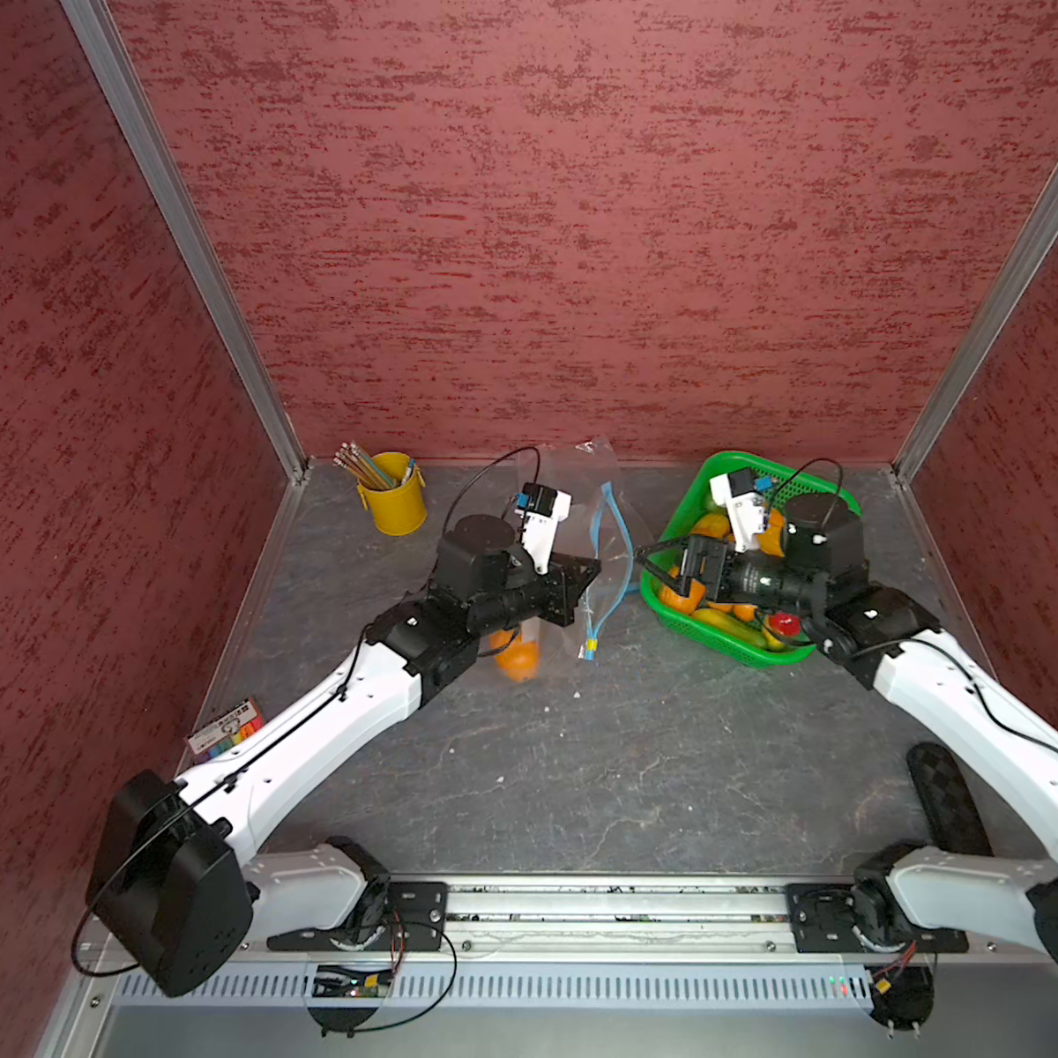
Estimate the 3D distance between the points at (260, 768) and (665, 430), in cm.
91.3
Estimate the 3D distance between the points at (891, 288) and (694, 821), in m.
0.832
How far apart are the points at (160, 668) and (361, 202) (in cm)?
69.6
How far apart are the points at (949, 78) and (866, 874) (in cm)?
92.0
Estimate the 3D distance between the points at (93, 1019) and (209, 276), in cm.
94.2
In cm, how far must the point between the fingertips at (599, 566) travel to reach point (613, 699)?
27.2
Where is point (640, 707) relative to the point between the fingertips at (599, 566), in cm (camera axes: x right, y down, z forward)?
6.7, 21.6, 16.8
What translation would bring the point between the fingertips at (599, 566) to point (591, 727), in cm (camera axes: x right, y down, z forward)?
-0.5, 23.9, 14.9
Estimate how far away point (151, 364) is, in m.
0.846
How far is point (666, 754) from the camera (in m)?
0.883
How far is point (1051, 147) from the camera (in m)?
0.835
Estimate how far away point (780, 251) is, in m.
0.927
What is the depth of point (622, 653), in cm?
97.9
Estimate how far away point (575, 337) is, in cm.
103.7
